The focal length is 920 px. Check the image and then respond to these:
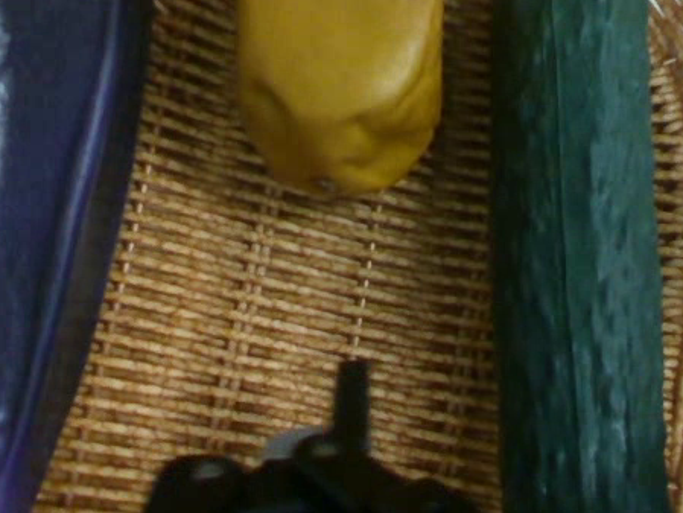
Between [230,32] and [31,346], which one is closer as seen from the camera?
[31,346]

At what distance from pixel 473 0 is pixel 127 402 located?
14.2cm

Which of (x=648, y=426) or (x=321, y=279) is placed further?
(x=321, y=279)

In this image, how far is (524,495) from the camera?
191 mm

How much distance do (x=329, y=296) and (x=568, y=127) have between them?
78 millimetres

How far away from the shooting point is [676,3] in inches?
9.66

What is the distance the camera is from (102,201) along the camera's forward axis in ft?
0.715

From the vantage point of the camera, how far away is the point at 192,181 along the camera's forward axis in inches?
9.77

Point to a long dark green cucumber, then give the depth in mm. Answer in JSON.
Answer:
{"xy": [577, 201], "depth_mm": 197}

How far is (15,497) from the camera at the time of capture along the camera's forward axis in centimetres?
20.6

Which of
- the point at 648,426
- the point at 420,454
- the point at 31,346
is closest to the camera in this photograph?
the point at 648,426

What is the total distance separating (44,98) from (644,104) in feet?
0.444

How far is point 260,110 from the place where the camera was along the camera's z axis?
8.04 inches

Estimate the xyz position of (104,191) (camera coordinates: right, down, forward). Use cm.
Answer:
(-5.5, -1.5, 21.8)

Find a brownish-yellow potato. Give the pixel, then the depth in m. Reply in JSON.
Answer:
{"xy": [344, 15], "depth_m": 0.197}

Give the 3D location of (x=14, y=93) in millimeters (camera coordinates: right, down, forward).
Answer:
(-73, -36, 211)

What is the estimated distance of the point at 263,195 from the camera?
246 millimetres

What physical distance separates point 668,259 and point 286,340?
0.103m

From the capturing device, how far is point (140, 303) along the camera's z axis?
23.9 cm
